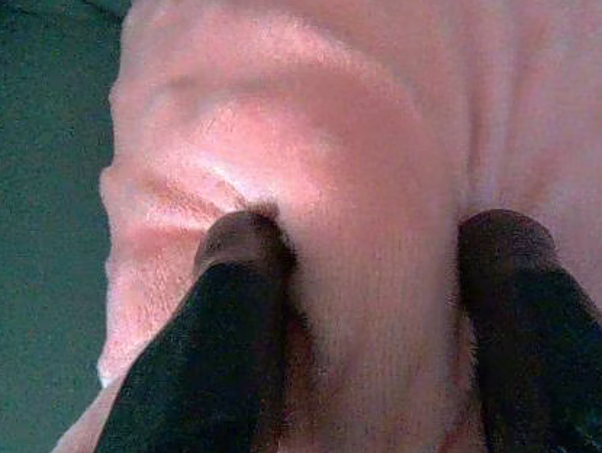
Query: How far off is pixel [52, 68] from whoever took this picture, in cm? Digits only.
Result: 23.1
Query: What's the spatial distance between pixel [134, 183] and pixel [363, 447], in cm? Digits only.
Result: 6.8
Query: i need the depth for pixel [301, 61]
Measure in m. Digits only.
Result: 0.094
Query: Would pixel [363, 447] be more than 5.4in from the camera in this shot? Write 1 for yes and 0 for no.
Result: 0
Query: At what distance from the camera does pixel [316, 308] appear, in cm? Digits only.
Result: 8.0
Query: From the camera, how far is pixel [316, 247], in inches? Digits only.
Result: 3.2
